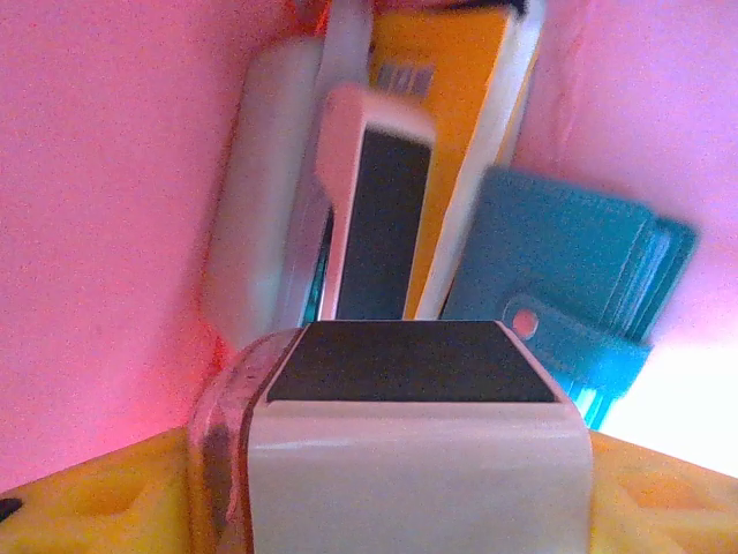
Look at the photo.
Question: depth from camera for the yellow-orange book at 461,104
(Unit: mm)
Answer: 194

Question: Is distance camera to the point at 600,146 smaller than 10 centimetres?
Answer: no

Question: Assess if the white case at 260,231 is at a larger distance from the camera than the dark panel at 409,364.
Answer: yes

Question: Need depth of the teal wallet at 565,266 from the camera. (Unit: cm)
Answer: 17.0

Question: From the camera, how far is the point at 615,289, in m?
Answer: 0.158

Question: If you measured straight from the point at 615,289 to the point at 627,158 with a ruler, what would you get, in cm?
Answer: 4.9

